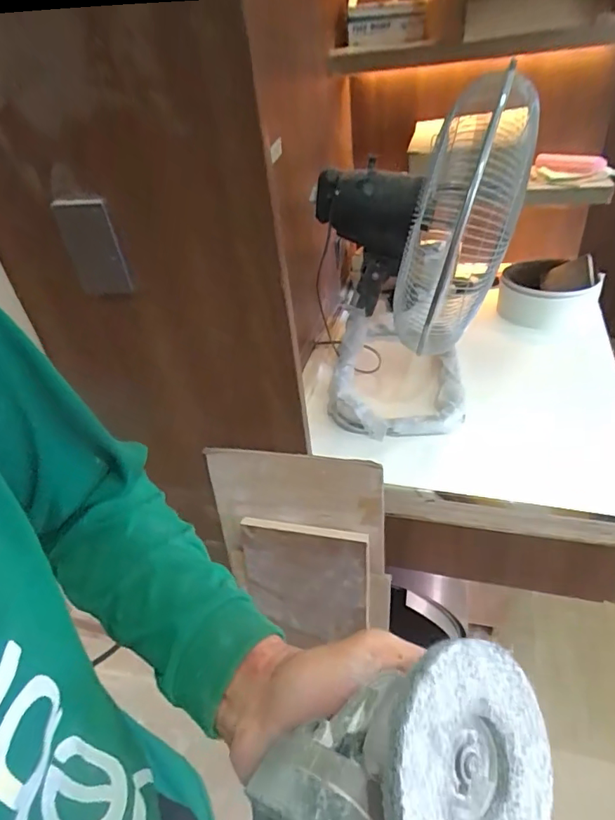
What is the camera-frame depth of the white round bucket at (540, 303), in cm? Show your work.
Edge pixels: (497, 295), (600, 295)
True span parallel to the image plane ≈ 24.9 cm
Span in pixels = 600 - 497 = 103 px
Focal length ≈ 500 px
Depth = focal length × true span / span in pixels = 500 × 24.9 / 103 = 120.9 cm
